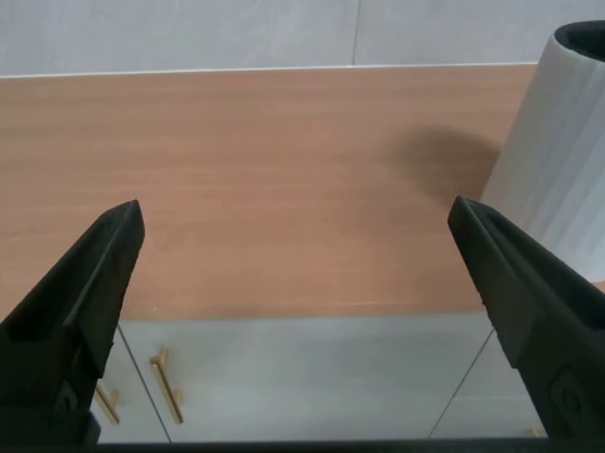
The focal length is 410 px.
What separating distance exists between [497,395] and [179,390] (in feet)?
1.414

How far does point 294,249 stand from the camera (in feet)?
1.386

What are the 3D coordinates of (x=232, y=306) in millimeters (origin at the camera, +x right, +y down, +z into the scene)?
(-63, 72, 362)

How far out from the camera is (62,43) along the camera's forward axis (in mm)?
733

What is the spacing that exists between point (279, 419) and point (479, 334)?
29.6cm

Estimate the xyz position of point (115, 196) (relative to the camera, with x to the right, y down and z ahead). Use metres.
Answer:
(-0.225, -0.036, 0.475)

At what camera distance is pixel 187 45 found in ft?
2.519

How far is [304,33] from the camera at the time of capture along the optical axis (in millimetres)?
782

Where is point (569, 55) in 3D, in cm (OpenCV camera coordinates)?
(20.8, -13.3, 33.4)

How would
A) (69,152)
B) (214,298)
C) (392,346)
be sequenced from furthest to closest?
(69,152)
(392,346)
(214,298)

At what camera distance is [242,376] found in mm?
466

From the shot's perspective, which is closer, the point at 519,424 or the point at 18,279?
the point at 18,279

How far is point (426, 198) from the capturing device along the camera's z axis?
0.505m

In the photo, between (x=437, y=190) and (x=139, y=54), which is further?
(x=139, y=54)

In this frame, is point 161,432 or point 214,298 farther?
point 161,432

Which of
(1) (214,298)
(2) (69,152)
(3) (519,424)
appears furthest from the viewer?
(3) (519,424)

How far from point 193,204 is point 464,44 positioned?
664 mm

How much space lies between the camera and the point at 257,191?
497 mm

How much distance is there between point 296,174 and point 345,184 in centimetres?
6.4

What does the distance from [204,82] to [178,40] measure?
96 millimetres

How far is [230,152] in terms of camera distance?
0.565 meters

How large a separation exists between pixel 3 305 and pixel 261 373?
0.894 feet

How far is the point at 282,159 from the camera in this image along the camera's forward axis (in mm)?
556
